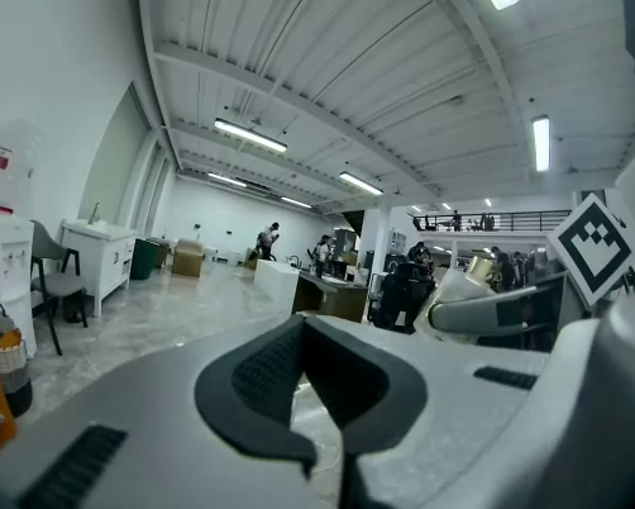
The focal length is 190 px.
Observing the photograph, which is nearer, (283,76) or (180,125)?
(283,76)

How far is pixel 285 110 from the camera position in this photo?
2.19 metres

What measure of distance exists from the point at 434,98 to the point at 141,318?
3.92 m

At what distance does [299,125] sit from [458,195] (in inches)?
152.87

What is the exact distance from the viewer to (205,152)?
12.574ft

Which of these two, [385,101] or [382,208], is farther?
[382,208]

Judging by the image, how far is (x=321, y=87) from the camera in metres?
1.70

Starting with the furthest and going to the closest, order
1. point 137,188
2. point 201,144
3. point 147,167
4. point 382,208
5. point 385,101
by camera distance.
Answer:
1. point 382,208
2. point 201,144
3. point 147,167
4. point 137,188
5. point 385,101

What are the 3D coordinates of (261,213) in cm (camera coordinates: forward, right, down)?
(498.7, -154.4, -111.0)

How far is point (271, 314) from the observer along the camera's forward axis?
2.75 meters

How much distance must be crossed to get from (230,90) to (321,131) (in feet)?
4.87

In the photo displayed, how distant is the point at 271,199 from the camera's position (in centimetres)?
503.5

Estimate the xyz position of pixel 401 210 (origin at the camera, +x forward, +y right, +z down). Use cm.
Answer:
(488.7, 230.3, -113.9)

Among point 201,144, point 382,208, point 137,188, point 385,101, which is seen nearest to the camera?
point 385,101

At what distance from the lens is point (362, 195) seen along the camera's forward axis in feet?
15.15

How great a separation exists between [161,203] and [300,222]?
376.9 cm

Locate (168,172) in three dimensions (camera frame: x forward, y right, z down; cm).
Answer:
(377.0, -380.6, -197.5)

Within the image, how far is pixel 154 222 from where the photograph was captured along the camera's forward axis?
381.4 cm

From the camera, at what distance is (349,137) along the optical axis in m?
2.31

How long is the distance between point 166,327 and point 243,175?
4.08 m

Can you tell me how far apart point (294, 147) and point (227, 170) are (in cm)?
222.2

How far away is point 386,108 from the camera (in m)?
1.87

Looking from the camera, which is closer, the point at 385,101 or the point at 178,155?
the point at 385,101
